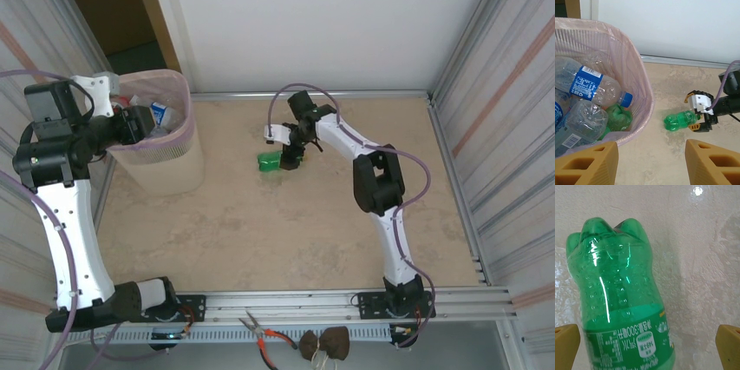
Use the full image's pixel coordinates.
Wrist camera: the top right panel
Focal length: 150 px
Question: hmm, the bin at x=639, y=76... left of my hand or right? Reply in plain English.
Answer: To center on the bin at x=639, y=76, the arm must translate left.

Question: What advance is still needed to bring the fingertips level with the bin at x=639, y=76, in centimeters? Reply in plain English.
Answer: In the pointing direction, the distance still to close between the jaws and the bin at x=639, y=76 is 20.0 centimeters.

